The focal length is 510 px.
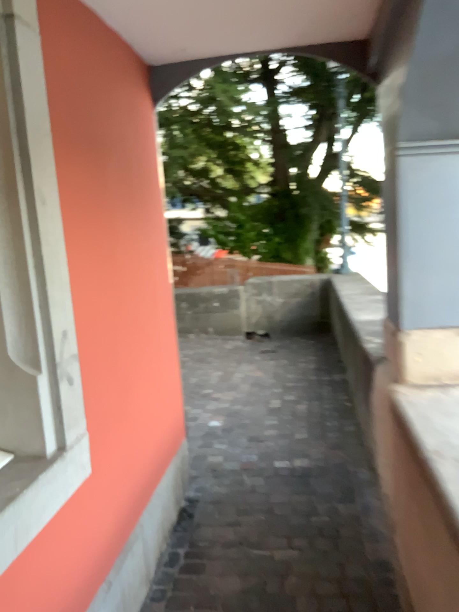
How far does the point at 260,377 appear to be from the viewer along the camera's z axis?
16.1 feet

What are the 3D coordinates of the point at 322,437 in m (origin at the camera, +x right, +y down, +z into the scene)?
(0.61, 0.90, 3.35)

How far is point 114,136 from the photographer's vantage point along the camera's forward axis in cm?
204

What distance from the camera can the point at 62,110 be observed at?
160 cm

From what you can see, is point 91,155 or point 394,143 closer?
point 91,155

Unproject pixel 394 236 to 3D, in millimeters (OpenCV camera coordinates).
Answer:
(740, -279, 2295)

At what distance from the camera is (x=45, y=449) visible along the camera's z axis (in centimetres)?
143

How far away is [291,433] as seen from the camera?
3473 mm

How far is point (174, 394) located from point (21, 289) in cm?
140

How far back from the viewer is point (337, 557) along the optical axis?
2127 millimetres

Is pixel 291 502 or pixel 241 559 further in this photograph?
pixel 291 502

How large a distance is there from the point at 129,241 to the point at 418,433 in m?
1.29

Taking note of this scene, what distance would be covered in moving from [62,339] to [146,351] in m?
0.67

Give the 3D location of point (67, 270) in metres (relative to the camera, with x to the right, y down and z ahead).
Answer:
(-0.48, -0.09, 1.55)

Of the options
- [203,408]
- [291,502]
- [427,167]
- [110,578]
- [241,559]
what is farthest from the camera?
[203,408]

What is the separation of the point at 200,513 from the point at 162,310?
41.6 inches

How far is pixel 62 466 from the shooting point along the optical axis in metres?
1.44

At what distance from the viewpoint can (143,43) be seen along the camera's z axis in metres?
2.17

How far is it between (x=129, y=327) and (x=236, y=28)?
132 centimetres

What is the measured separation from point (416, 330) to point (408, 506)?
697mm

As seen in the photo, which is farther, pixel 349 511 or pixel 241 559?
pixel 349 511

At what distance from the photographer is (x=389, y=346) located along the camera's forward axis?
8.02 ft

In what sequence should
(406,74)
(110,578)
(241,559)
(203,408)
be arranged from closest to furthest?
(110,578), (406,74), (241,559), (203,408)
